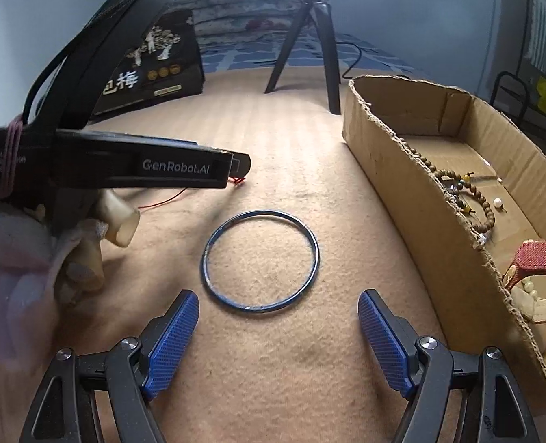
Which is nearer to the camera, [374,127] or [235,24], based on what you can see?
[374,127]

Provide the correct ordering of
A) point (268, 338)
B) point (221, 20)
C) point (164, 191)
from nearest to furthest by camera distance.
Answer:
point (268, 338) → point (164, 191) → point (221, 20)

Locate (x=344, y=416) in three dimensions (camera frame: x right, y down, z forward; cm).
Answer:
(3.2, 8.8, 8.4)

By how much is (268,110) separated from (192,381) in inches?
11.29

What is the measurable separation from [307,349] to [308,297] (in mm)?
28

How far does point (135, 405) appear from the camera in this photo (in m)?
0.046

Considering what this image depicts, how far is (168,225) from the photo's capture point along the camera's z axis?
0.168 metres

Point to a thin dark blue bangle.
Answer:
[260, 255]

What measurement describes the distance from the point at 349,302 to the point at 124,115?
1.408ft

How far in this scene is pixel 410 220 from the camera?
12.6 cm

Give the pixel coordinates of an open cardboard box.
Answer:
(414, 208)

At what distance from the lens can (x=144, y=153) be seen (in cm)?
8.5

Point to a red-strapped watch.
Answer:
(544, 259)

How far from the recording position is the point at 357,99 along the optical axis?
0.491 ft

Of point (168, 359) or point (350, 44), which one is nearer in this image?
point (168, 359)

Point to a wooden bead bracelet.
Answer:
(483, 210)

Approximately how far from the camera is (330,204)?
170 millimetres

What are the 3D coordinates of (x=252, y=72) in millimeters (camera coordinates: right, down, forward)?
(-40, -277, 405)

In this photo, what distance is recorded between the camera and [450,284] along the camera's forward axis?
0.092m

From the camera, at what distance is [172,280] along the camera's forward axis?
13.8cm

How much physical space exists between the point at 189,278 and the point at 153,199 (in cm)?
8.6
